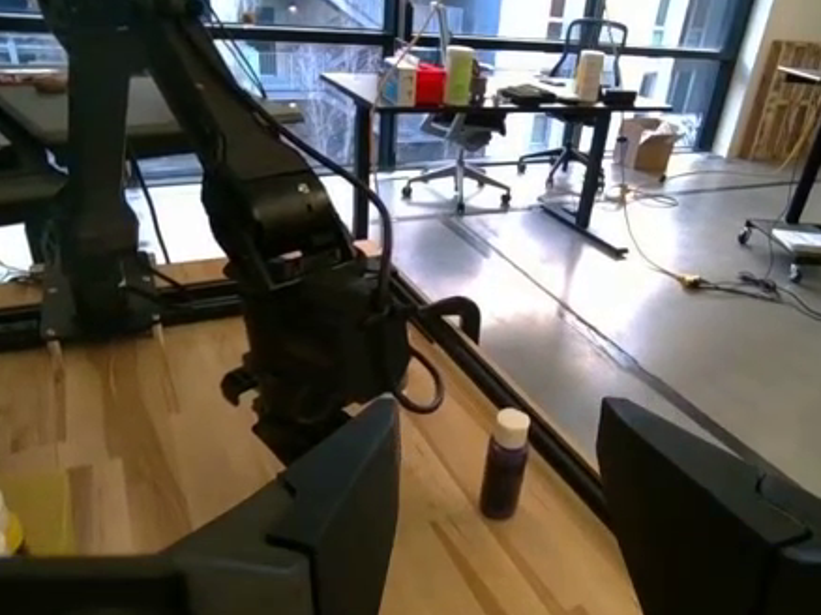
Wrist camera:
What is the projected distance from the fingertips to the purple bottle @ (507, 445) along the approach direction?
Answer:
About 0.323 m
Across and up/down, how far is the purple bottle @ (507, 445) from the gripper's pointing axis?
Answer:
Right by 0.034 m, then down by 0.214 m
